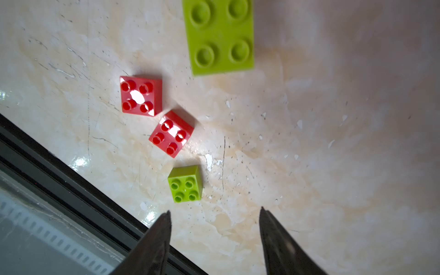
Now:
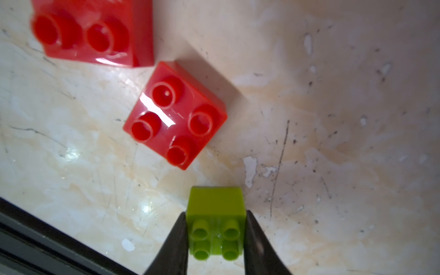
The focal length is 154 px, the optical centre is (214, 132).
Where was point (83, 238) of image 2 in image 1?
[119, 201]
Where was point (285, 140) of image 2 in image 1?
[224, 146]
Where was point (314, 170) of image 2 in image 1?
[242, 162]
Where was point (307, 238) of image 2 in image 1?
[246, 203]
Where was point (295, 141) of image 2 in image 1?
[229, 146]
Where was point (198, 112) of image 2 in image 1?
[179, 132]
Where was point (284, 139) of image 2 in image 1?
[224, 145]
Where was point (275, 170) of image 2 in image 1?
[222, 161]
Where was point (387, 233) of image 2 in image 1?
[291, 201]
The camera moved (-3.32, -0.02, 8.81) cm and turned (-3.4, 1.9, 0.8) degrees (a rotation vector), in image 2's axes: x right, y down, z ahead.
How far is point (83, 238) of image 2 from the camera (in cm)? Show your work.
In image 1: (119, 201)
Lens distortion: small, but non-square pixels can throw off triangulation
Depth ≈ 11.7 cm
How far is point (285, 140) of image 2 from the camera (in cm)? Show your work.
In image 1: (224, 146)
Lens distortion: small
With the camera's turn undone = (224, 146) rotated by (3.4, -1.9, -0.8) degrees = (219, 137)
Disparity in x = 219 − 285 = -66 px
Pixels from centre = 219 − 214 = 5 px
Depth = (focal length × move right − pixels from centre × move ahead) / disparity = (154 × (-3.32) − 5 × 8.81) / (-66) = (-511.28 − 44.05) / (-66) = -555.33 / (-66) = 8.4 cm
